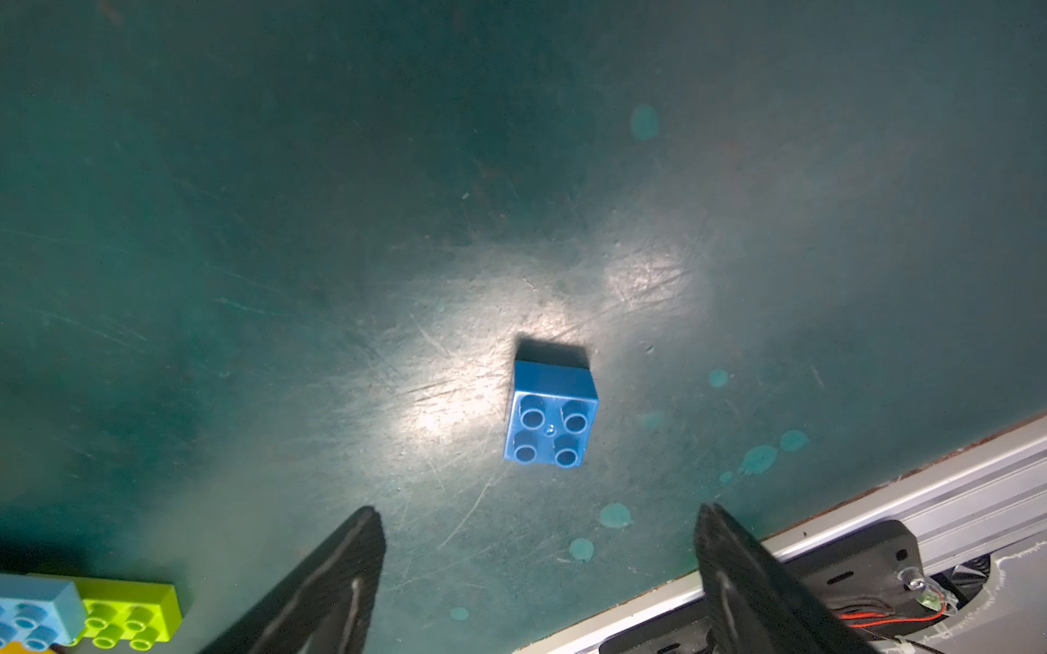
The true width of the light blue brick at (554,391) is 1.2 inches.
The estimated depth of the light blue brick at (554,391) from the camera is 5.3 inches.
